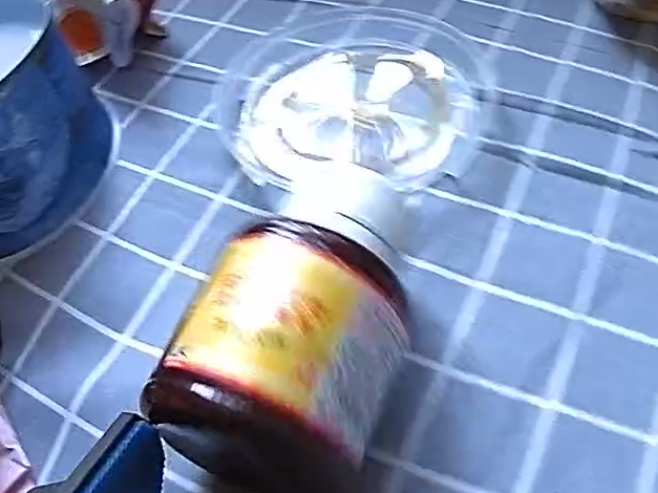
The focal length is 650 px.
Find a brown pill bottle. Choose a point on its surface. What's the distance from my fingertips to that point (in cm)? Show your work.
Where the fingertips would meet: at (429, 407), depth ≈ 12.9 cm
Brown pill bottle: at (276, 369), depth ≈ 10.7 cm
Forward = object depth − fingertip depth = 10.7 − 12.9 = -2.2 cm
Right of the fingertips ≈ -2.6 cm
Down from the fingertips ≈ -1.3 cm
Total distance = √(forward² + right² + down²) = √((-2.2)² + (-2.6)² + (-1.3)²) = 3.6 cm
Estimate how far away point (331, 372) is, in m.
0.11
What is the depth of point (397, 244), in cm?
13.8
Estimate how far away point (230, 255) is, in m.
0.12
